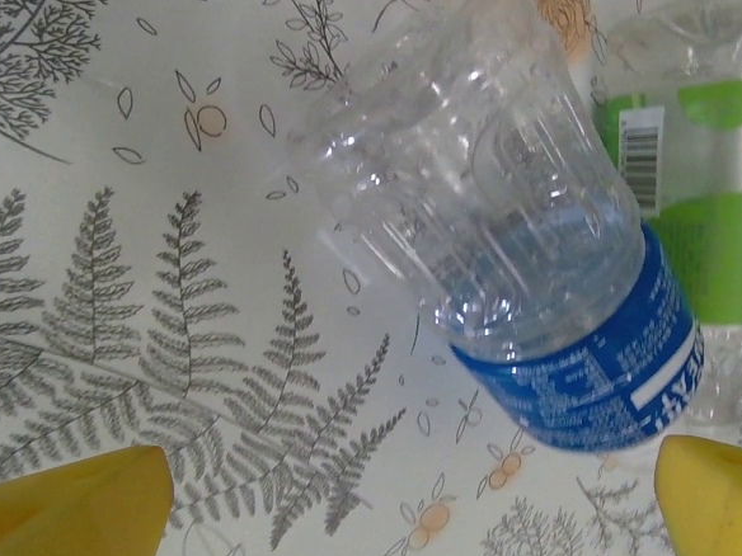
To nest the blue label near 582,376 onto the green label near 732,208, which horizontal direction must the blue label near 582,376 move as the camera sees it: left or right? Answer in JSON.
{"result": "right"}
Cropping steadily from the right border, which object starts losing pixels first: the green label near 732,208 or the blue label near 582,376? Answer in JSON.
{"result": "the green label"}
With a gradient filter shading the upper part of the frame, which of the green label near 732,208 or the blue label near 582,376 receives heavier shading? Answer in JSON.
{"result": "the green label"}
